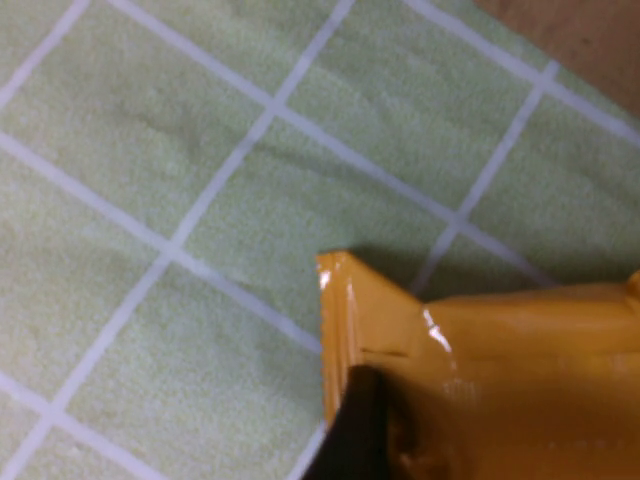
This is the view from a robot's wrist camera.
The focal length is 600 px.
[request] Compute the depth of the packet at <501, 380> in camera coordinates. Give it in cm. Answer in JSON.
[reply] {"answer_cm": 10.8}
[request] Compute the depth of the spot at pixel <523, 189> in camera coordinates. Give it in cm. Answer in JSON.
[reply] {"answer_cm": 15.4}
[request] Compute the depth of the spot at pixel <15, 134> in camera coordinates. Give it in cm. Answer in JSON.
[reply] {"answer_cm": 14.2}
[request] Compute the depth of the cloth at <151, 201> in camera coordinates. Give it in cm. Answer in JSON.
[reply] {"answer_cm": 14.3}
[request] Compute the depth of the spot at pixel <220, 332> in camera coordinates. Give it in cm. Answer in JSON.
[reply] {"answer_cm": 14.1}
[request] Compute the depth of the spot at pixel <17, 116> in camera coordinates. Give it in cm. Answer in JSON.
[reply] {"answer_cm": 14.3}
